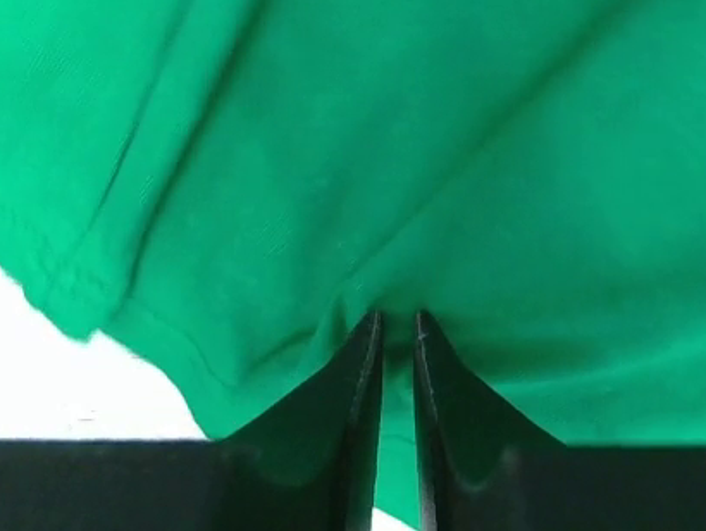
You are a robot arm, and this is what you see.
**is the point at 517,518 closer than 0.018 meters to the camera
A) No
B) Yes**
A

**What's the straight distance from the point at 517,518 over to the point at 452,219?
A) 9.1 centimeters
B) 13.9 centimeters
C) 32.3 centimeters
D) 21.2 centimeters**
A

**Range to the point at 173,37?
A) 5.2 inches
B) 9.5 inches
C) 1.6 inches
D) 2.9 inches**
A

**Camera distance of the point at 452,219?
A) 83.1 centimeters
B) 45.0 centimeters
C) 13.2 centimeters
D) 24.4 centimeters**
C

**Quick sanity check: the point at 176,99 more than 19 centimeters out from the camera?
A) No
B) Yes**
A

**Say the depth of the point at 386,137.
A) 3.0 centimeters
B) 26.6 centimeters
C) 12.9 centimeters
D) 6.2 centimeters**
C

